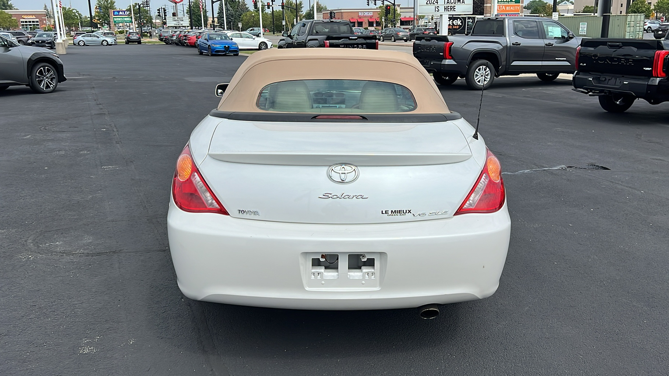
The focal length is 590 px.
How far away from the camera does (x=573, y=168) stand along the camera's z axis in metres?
7.23

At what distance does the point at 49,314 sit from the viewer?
356cm

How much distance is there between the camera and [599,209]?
559 cm

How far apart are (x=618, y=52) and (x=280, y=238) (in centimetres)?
947

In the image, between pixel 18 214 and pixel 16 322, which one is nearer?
pixel 16 322

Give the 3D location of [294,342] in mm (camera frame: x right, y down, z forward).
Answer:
(-216, 843, 3240)

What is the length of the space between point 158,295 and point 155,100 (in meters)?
11.0

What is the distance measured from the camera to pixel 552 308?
144 inches

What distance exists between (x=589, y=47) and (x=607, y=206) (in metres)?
6.20

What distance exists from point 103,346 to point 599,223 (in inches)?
162

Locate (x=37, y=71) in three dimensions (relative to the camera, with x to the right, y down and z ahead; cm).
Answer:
(-781, -306, 1569)

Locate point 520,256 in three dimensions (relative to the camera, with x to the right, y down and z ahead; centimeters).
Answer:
(140, 51, 445)

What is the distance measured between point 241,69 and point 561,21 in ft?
133

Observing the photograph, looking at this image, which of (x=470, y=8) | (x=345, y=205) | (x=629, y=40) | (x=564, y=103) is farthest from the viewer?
(x=470, y=8)

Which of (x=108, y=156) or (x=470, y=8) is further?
(x=470, y=8)

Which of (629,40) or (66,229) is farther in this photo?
(629,40)

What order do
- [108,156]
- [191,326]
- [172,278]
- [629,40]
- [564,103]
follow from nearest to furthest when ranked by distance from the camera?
[191,326] < [172,278] < [108,156] < [629,40] < [564,103]

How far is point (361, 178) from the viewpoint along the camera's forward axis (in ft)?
9.31

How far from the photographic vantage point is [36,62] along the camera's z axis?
51.6ft

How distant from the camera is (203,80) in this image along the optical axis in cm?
1948

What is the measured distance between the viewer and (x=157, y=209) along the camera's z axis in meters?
5.56

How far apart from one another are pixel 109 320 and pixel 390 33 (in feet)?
224

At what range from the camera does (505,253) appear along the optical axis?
9.95 feet
